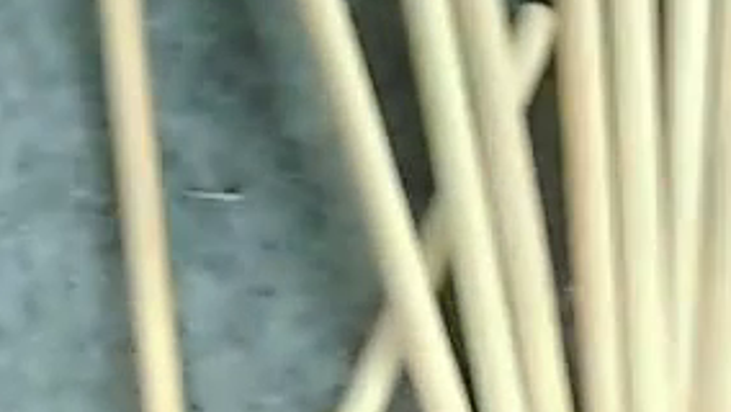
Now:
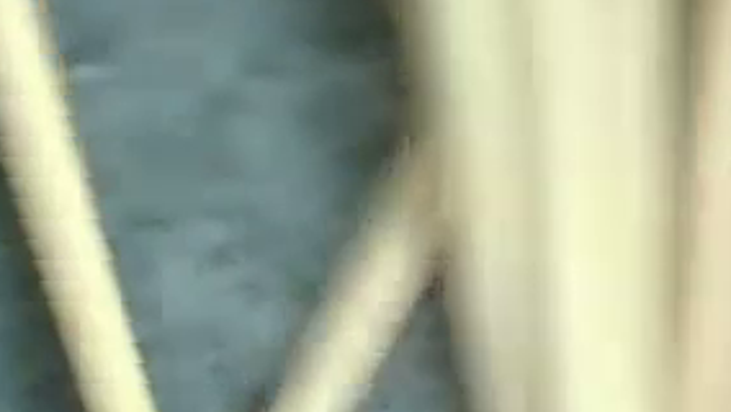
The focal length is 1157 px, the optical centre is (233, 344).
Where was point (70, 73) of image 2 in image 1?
[225, 197]
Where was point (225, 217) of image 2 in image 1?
[308, 288]
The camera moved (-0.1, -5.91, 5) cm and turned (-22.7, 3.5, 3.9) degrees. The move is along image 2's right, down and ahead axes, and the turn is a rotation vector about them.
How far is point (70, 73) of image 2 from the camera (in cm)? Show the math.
In image 1: (225, 197)
Lens distortion: small
With the camera's turn undone = (225, 197) rotated by (22.7, -3.5, -3.9) degrees = (118, -320)
Parallax in y = -320 − 73 = -393 px
Pixels from centre = -320 − 344 = -664 px
Depth = (focal length × move down − pixels from centre × move ahead) / parallax = (1157 × (-5.91) − (-664) × 5) / (-393) = (-6837.87 − (-3320)) / (-393) = -3517.87 / (-393) = 9.0 cm
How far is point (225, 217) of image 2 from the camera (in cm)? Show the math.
In image 1: (308, 288)
Lens distortion: small
With the camera's turn undone = (308, 288) rotated by (22.7, -3.5, -3.9) degrees = (219, -209)
Parallax in y = -209 − 217 = -426 px
Pixels from centre = -209 − 344 = -553 px
Depth = (focal length × move down − pixels from centre × move ahead) / parallax = (1157 × (-5.91) − (-553) × 5) / (-426) = (-6837.87 − (-2765)) / (-426) = -4072.87 / (-426) = 9.6 cm
